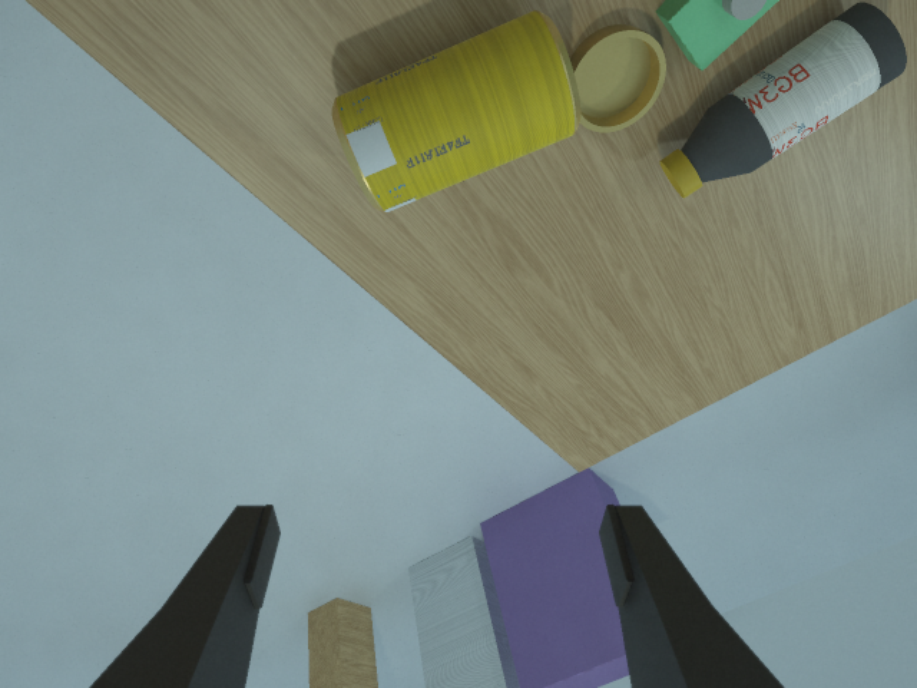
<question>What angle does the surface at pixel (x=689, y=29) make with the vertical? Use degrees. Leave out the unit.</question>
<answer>90</answer>
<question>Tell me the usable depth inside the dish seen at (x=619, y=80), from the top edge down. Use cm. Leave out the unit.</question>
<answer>1</answer>
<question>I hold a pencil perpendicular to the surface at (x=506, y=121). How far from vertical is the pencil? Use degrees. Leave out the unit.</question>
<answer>7</answer>
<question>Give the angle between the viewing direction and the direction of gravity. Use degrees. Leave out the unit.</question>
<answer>47</answer>
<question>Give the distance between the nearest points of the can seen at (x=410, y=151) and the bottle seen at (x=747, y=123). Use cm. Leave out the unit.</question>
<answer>8</answer>
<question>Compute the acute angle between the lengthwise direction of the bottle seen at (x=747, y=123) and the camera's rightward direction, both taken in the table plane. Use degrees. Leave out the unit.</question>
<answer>36</answer>
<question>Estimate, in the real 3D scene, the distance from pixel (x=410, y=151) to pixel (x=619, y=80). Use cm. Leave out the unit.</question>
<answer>15</answer>
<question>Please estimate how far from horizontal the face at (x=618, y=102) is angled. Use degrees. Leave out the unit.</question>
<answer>1</answer>
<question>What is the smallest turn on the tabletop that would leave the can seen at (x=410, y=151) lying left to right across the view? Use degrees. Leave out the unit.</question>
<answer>19</answer>
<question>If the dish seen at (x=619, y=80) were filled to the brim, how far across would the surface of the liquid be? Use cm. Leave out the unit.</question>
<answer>5</answer>
